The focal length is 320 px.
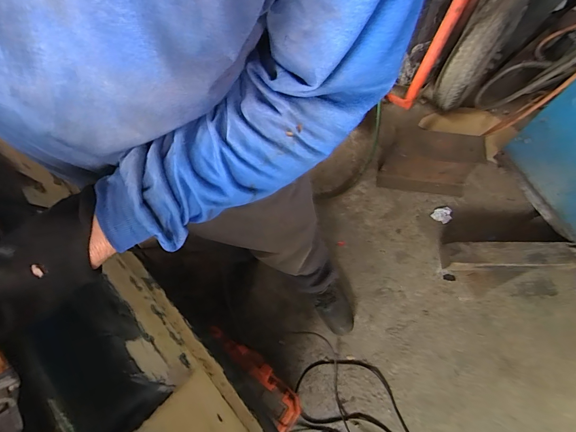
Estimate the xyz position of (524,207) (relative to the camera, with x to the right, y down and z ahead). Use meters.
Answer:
(0.843, -0.030, 1.139)

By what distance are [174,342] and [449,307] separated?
3.298 ft

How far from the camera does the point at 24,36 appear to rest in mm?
198

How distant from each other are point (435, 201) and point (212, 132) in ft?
4.051

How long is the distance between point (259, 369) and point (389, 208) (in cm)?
79.0

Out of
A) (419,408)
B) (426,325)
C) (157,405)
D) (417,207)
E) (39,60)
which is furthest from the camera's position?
(417,207)

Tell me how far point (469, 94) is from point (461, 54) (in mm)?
297

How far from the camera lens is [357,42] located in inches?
8.21

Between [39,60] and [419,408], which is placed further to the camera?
[419,408]

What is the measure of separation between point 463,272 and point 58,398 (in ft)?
3.787

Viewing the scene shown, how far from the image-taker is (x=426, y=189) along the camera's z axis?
133.2 centimetres

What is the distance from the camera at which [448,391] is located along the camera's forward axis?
103.6 centimetres

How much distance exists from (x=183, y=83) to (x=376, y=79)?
5.39 inches

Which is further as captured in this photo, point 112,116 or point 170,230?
point 170,230

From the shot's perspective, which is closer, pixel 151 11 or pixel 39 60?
pixel 151 11

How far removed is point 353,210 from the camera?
4.288ft

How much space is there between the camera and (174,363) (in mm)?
440

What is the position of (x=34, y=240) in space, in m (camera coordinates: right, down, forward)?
(-0.184, 0.017, 0.231)

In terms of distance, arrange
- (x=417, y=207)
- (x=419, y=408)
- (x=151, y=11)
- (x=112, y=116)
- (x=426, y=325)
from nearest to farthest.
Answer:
(x=151, y=11) → (x=112, y=116) → (x=419, y=408) → (x=426, y=325) → (x=417, y=207)

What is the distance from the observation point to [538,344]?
1.024 m

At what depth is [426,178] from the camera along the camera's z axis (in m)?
1.242

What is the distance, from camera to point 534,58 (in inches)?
44.73

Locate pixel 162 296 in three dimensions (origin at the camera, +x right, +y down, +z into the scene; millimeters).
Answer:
(-207, 132, 522)
